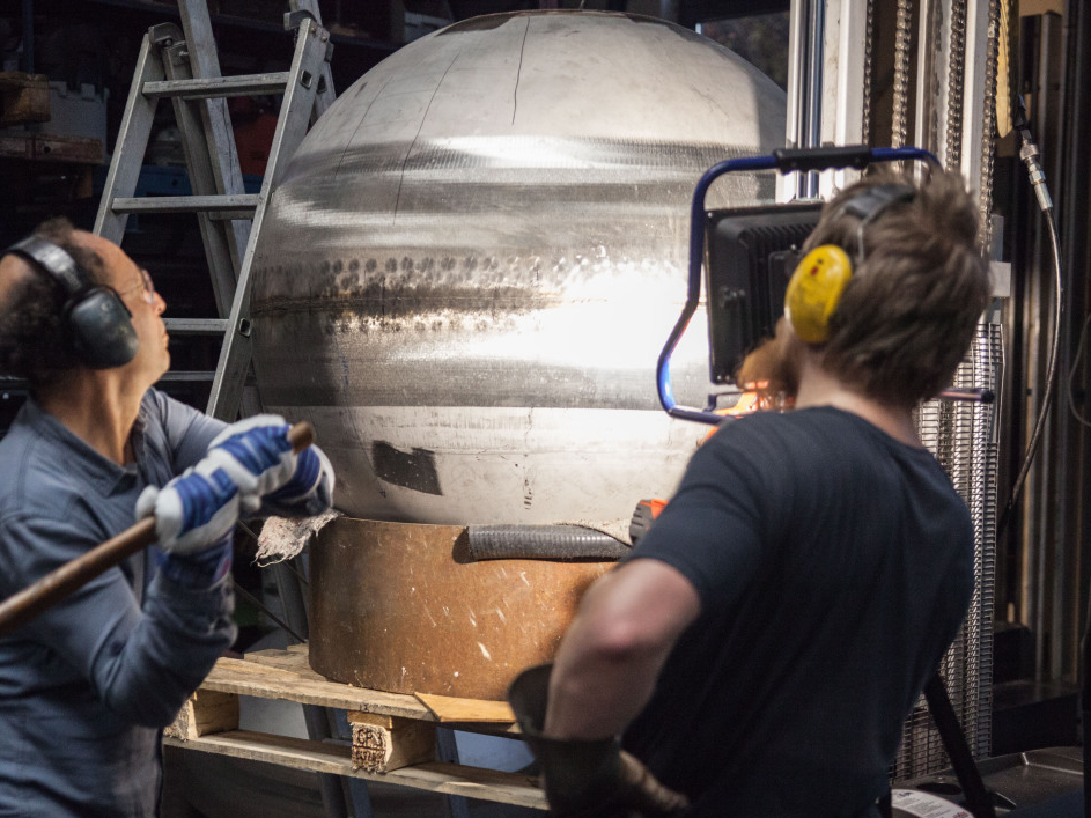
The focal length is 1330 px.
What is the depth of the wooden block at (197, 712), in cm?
316.8
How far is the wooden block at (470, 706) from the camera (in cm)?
274.6
